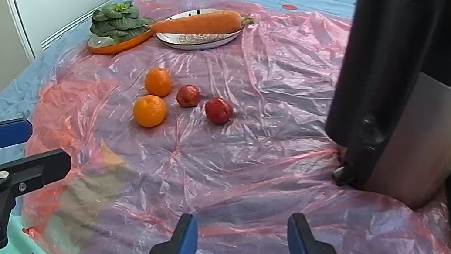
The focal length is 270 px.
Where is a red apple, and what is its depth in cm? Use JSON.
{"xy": [217, 108], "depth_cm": 33.0}
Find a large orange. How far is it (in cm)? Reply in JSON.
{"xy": [149, 108], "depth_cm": 33.3}
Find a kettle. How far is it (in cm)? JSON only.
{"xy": [432, 38], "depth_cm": 13.9}
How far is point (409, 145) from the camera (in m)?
0.204
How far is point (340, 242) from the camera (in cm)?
22.1
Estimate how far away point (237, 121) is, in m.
0.339
